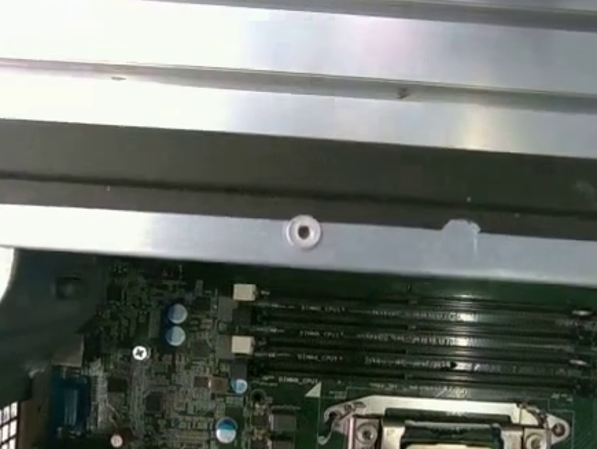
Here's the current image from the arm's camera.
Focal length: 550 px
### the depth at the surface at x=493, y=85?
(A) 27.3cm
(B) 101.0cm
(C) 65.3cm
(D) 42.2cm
(A) 27.3cm

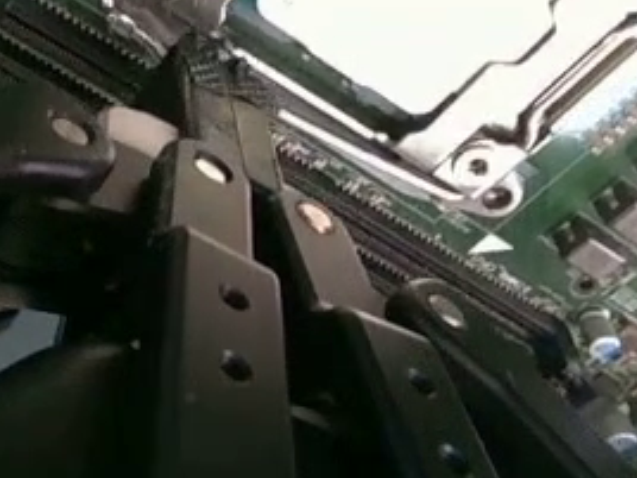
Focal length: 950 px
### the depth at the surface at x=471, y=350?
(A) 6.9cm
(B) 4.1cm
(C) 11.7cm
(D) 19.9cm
(C) 11.7cm

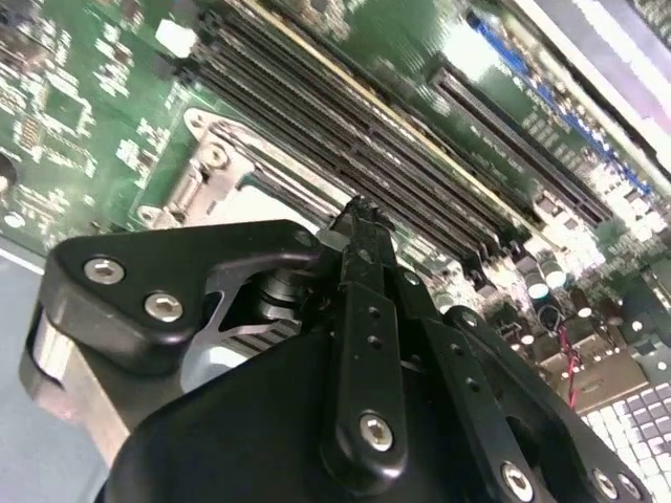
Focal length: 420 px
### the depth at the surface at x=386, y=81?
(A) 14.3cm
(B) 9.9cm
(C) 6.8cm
(A) 14.3cm

